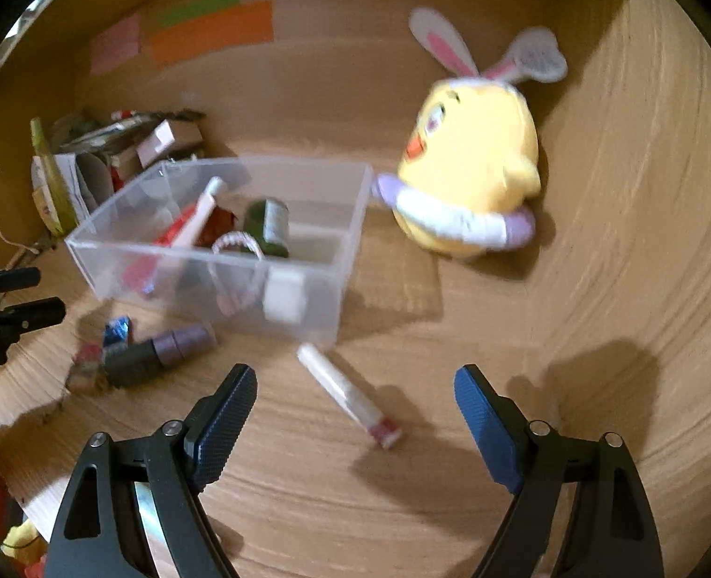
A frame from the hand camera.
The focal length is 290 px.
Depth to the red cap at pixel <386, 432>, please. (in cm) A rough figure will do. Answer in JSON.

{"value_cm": 15}

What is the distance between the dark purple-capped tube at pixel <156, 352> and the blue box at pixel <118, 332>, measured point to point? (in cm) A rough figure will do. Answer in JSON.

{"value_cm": 7}

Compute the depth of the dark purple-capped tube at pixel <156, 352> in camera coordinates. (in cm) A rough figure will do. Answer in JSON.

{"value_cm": 16}

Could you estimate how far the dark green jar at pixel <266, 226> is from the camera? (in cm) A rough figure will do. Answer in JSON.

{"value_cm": 22}

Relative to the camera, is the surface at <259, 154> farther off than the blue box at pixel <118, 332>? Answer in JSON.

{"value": true}

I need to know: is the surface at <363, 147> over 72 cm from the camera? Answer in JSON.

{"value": false}

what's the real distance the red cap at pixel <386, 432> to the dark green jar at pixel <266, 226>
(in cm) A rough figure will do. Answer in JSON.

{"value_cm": 18}

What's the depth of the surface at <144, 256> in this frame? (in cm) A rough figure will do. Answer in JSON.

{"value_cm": 16}

